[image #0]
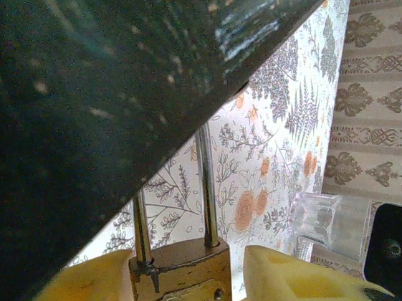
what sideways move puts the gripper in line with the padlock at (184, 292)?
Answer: The side offset from the fingertips to the padlock at (184, 292) works out to 0.002 m left.
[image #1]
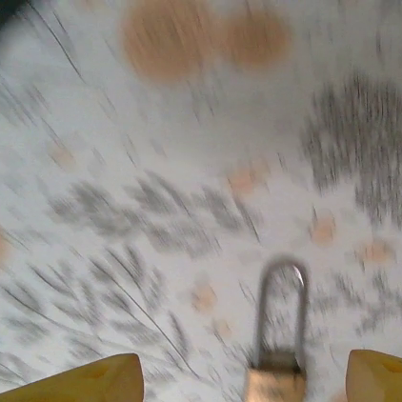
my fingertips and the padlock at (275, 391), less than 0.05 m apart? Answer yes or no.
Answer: No
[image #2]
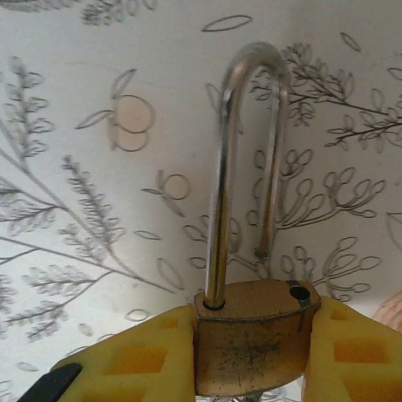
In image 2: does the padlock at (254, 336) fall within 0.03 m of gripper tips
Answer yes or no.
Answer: Yes
